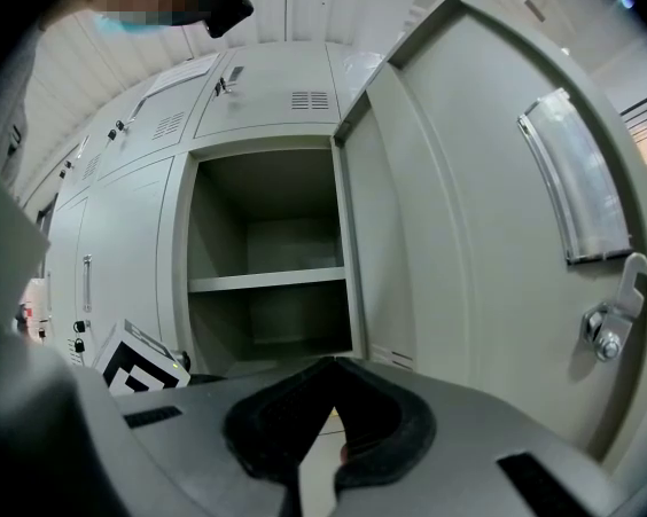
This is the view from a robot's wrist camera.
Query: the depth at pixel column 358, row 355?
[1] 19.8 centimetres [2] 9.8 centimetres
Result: 1
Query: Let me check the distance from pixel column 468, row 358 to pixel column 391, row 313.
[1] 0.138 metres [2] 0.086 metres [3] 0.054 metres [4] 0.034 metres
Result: 2
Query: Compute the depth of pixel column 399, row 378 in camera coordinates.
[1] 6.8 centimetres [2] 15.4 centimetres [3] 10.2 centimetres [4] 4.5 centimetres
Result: 1
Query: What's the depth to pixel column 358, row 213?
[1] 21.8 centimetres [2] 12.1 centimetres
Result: 1
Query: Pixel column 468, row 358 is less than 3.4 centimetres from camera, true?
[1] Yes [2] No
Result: 2
